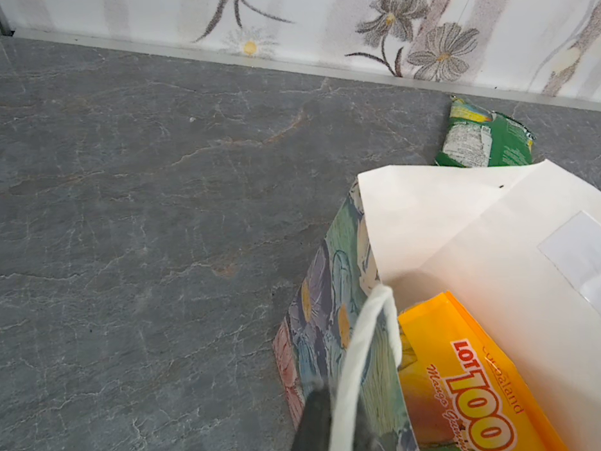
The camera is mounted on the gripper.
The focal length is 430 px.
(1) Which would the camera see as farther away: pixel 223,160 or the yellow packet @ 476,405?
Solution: pixel 223,160
